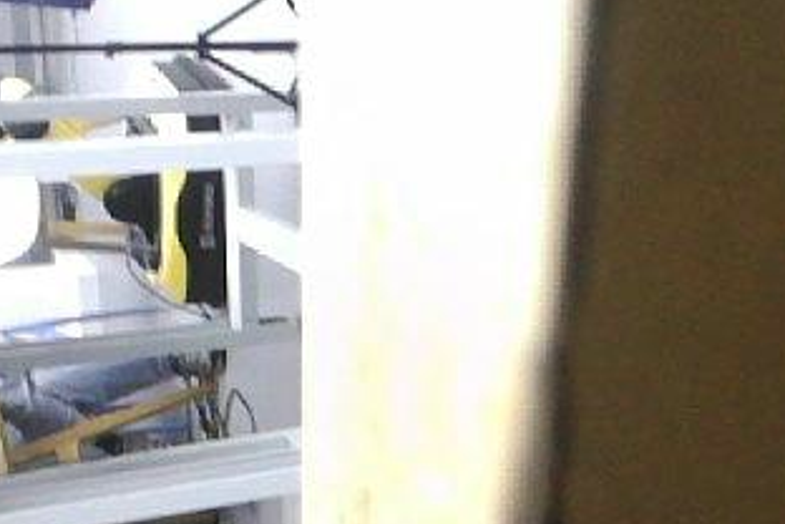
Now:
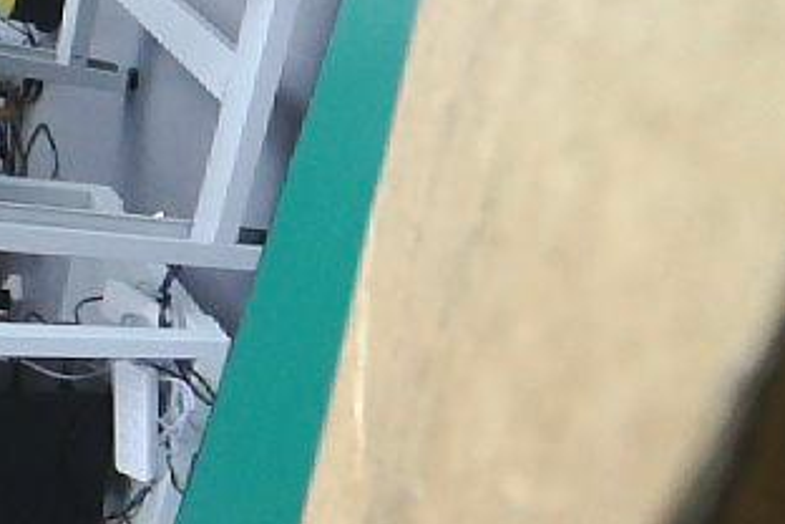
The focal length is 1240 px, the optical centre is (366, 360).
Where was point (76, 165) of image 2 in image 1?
[270, 415]
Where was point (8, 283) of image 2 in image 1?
out of view
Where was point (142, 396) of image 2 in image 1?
out of view
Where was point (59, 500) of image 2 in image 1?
out of view
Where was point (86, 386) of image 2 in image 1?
out of view
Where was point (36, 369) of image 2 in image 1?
out of view
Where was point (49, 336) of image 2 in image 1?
out of view
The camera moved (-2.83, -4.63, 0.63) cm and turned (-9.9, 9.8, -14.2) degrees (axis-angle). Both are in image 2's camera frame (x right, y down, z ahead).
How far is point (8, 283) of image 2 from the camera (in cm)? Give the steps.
Match in image 1: out of view, so can't triangulate
Depth by eye ≈ 370.7 cm
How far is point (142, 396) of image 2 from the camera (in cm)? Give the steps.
Match in image 1: out of view, so can't triangulate
Depth by eye ≈ 231.2 cm
